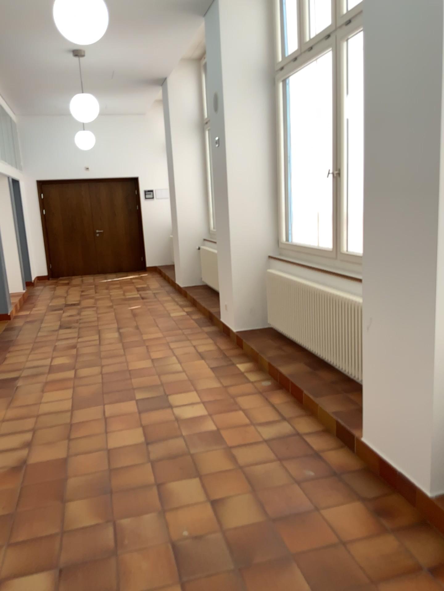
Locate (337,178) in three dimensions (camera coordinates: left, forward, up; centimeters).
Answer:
(-96, 403, 92)

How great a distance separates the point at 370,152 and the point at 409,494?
1.77 meters

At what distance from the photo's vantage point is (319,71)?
4223 millimetres

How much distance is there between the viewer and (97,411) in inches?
146

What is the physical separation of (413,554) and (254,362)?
8.51 feet

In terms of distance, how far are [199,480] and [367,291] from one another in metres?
1.42

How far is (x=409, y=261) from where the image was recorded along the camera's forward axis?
2.32m

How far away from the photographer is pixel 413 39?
6.97 ft

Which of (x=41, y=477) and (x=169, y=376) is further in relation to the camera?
(x=169, y=376)

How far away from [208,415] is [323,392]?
876 mm

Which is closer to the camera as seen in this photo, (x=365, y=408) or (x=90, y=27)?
(x=365, y=408)

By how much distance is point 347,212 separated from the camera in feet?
13.1

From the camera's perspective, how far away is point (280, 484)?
2652 millimetres

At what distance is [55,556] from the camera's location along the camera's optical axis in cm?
220

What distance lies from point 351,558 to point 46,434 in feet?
7.12

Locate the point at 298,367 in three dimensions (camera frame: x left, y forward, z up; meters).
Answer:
(-0.67, 4.25, -0.68)

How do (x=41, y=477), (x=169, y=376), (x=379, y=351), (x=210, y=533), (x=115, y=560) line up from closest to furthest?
(x=115, y=560), (x=210, y=533), (x=379, y=351), (x=41, y=477), (x=169, y=376)

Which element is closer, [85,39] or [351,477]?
[351,477]

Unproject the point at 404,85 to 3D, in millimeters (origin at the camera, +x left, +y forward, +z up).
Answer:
(-829, 2211, 921)

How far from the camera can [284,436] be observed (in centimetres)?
317

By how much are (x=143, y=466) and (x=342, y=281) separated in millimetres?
2042

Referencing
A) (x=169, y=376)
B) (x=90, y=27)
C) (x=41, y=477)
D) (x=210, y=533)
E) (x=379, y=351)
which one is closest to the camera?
(x=210, y=533)

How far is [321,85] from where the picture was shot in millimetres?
4203
